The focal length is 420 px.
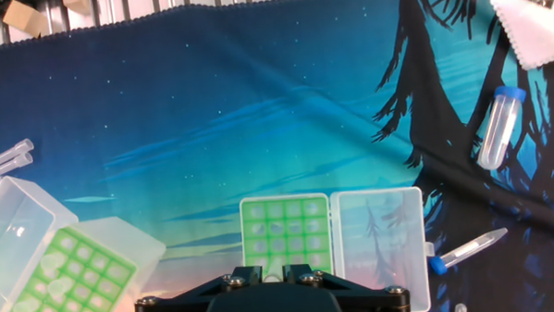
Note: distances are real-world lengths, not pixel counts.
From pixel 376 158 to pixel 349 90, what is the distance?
96 millimetres

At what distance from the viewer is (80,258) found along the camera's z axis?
403 mm

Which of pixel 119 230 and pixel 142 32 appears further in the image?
pixel 142 32

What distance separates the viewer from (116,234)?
46.2 cm

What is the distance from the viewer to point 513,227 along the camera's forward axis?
0.54m

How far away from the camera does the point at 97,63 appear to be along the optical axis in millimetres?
547

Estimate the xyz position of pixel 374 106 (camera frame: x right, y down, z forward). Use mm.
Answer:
(126, -65, 544)

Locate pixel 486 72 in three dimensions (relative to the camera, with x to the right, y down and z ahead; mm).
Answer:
(271, -108, 547)

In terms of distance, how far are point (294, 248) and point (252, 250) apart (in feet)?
0.13

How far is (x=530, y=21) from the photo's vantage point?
52.7cm

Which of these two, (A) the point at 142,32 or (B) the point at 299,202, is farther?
(A) the point at 142,32

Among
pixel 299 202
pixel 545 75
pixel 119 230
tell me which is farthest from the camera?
pixel 545 75

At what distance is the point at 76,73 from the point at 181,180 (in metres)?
0.19

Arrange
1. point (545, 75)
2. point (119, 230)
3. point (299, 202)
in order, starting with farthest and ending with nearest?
point (545, 75) > point (119, 230) > point (299, 202)

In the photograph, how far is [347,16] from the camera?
0.55 metres

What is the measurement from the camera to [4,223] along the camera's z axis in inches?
20.59

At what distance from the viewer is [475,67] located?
0.55 m

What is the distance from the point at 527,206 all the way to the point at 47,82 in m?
0.63

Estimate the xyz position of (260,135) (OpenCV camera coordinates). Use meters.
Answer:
(-0.022, -0.026, 0.543)

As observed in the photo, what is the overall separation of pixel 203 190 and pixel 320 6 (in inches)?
11.13

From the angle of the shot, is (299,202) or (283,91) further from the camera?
(283,91)

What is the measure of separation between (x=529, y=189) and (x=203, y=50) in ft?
1.50

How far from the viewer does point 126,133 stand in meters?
0.54
